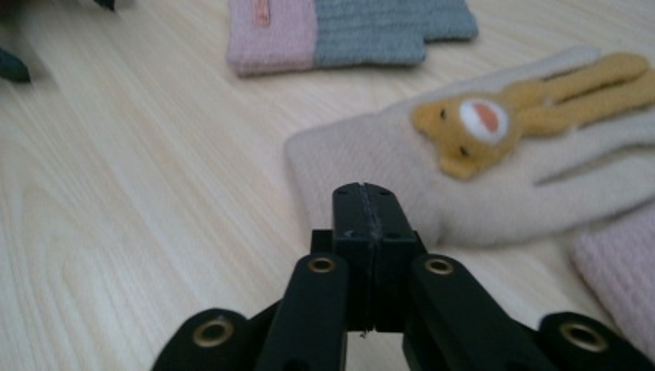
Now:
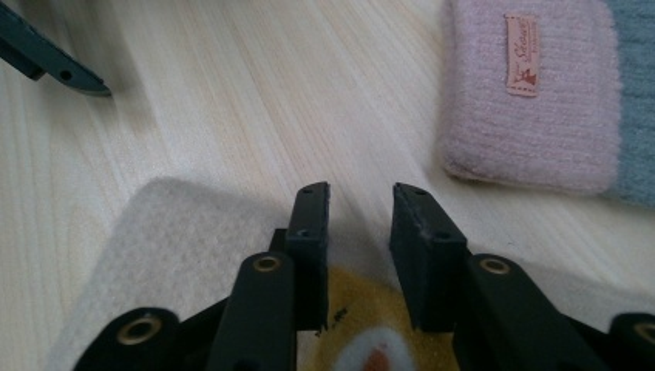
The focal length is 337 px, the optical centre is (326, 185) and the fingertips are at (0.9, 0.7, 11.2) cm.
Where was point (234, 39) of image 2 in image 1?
[110, 43]
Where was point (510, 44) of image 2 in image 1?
[253, 4]
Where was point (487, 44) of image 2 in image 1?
[242, 6]
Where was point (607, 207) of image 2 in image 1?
[325, 72]
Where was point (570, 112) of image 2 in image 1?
[287, 28]
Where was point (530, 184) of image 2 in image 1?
[275, 66]
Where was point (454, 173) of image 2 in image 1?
[236, 71]
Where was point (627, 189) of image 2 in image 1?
[323, 56]
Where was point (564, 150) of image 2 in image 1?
[284, 44]
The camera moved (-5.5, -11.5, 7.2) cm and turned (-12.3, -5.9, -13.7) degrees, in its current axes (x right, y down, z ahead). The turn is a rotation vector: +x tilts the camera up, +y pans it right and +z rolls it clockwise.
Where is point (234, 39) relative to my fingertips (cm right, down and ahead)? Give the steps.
Same point in image 1: (110, 43)
Lens distortion: small
Corrected for the turn = (110, 43) rotated by (12.3, 5.9, 13.7) degrees = (181, -90)
Disparity in y = -90 − 39 = -129 px
Pixels from centre = -90 − 185 = -275 px
Depth = (focal length × move down − pixels from centre × move ahead) / disparity = (337 × (-11.5) − (-275) × 7.2) / (-129) = (-3875.5 − (-1980)) / (-129) = -1895.5 / (-129) = 14.7 cm
Right of the camera = (x − centre x) × depth / focal length = (234 − 326) × 14.7 / 337 = -4.0 cm
Down from the camera = (y − centre y) × depth / focal length = (39 − 185) × 14.7 / 337 = -6.4 cm
From the fingertips = (right, down, depth) − fingertips = (-4.0, -6.4, 14.7) − (0.9, 0.7, 11.2) = (-4.9, -7.1, 3.5) cm
Between the fingers? no
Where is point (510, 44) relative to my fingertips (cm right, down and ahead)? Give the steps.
Same point in image 1: (253, 4)
Lens distortion: small
Corrected for the turn = (253, 4) rotated by (12.3, 5.9, 13.7) degrees = (340, -110)
Disparity in x = 340 − 510 = -170 px
Pixels from centre = 340 − 326 = 14 px
Depth = (focal length × move right − pixels from centre × move ahead) / disparity = (337 × (-5.5) − 14 × 7.2) / (-170) = (-1853.5 − 100.8) / (-170) = -1954.3 / (-170) = 11.5 cm
Right of the camera = (x − centre x) × depth / focal length = (510 − 326) × 11.5 / 337 = 6.3 cm
Down from the camera = (y − centre y) × depth / focal length = (44 − 185) × 11.5 / 337 = -4.8 cm
From the fingertips = (right, down, depth) − fingertips = (6.3, -4.8, 11.5) − (0.9, 0.7, 11.2) = (5.4, -5.5, 0.3) cm
Between the fingers? no
